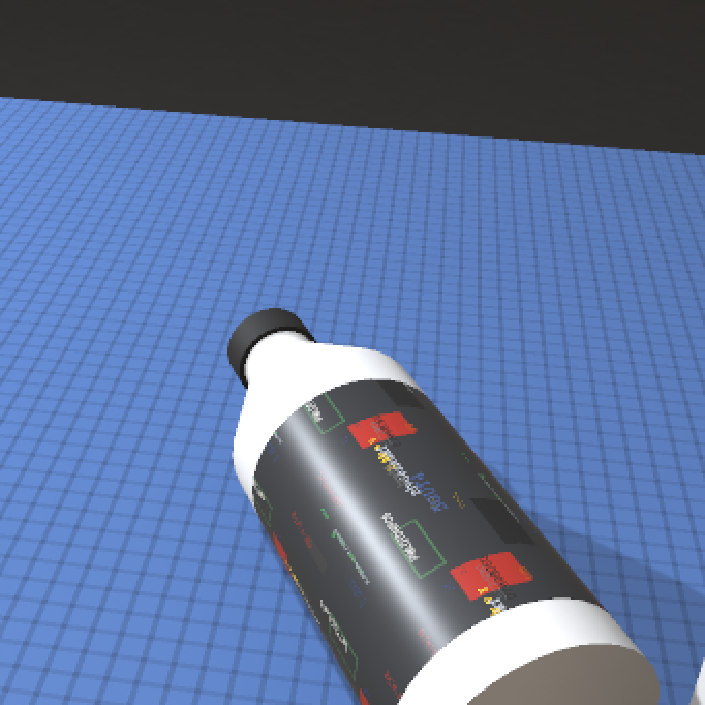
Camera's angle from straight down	58°
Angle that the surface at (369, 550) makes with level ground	45°
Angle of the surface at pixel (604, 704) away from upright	0°
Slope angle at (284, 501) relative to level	72°
